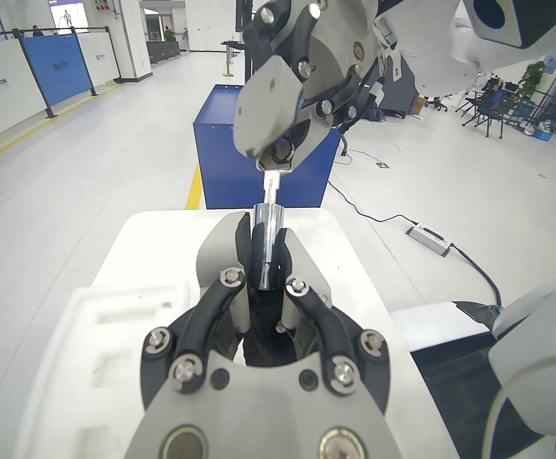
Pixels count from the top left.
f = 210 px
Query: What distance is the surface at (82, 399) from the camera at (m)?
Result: ~0.252m
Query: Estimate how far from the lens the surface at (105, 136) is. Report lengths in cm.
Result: ~246.0cm
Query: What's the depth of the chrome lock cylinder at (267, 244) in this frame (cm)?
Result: ~11.3cm
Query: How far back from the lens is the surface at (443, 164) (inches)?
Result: ~102.7in
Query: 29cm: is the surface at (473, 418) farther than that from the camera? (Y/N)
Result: Y
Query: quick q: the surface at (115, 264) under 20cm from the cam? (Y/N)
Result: N
